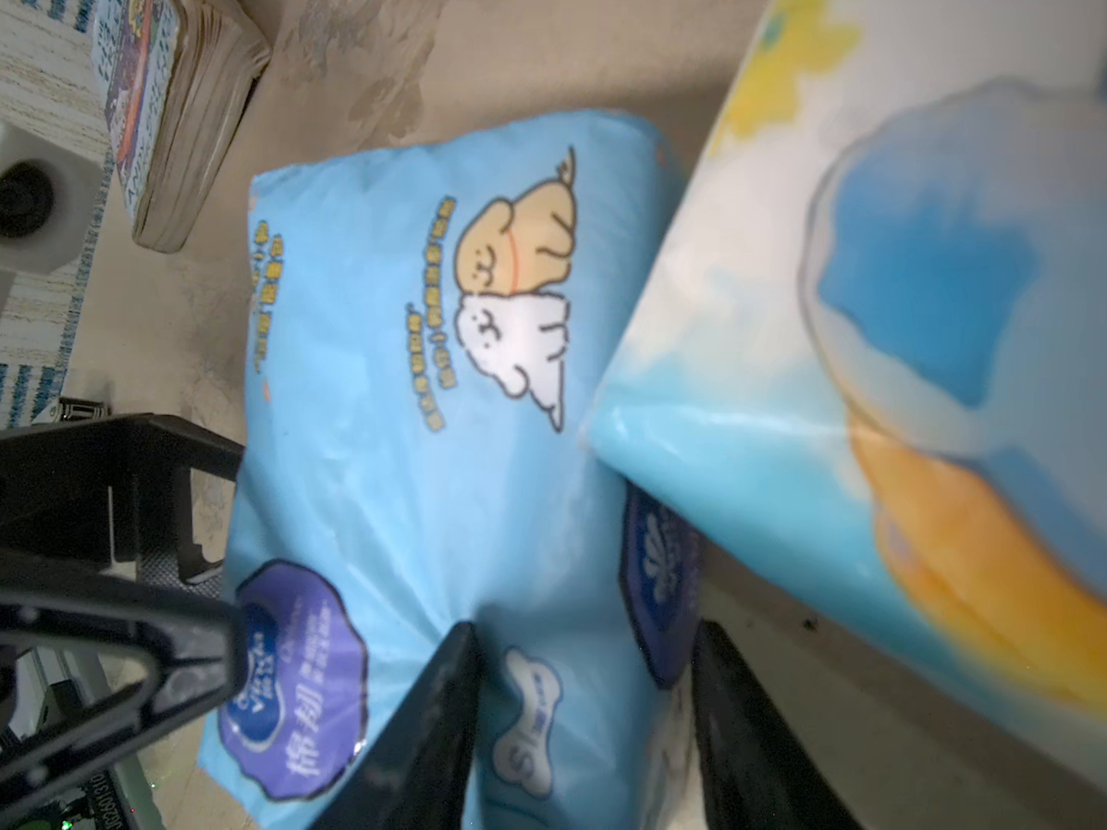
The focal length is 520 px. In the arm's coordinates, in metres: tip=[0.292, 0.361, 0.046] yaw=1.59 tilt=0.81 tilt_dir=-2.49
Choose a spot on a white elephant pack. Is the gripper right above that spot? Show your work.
White elephant pack: pixel (967, 383)
Going straight down, the gripper lands at: (591, 660)
Offset right in the picture: about 0.058 m
Offset up in the picture: about 0.042 m
Picture right, in the arm's axes = (cos(yaw), sin(yaw)) = (cos(1.59), sin(1.59)) = (-0.019, 1.000)
Picture up, in the arm's axes = (-sin(yaw), cos(yaw)) = (-1.000, -0.019)
Move = offset right * picture right + offset up * picture up = 0.058 * (-0.019, 1.000) + 0.042 * (-1.000, -0.019) = (-0.043, 0.057) m
New position = tip + move = (0.292, 0.361) + (-0.043, 0.057) = (0.249, 0.418) m
Length of the move = sqrt((-0.043)^2 + 0.057^2) = 0.071 m
Lined up (within 0.02 m)? 0.071 >= 0.02, so no
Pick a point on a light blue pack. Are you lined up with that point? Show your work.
Light blue pack: pixel (451, 268)
Going straight down, the gripper lands at: (591, 660)
Offset right in the picture: about -0.016 m
Offset up in the picture: about 0.065 m
Picture right, in the arm's axes = (cos(yaw), sin(yaw)) = (cos(1.59), sin(1.59)) = (-0.019, 1.000)
Picture up, in the arm's axes = (-sin(yaw), cos(yaw)) = (-1.000, -0.019)
Move = offset right * picture right + offset up * picture up = -0.016 * (-0.019, 1.000) + 0.065 * (-1.000, -0.019) = (-0.065, -0.017) m
New position = tip + move = (0.292, 0.361) + (-0.065, -0.017) = (0.227, 0.344) m
Length of the move = sqrt((-0.065)^2 + (-0.017)^2) = 0.067 m
Lined up (within 0.02 m)? 0.067 >= 0.02, so no
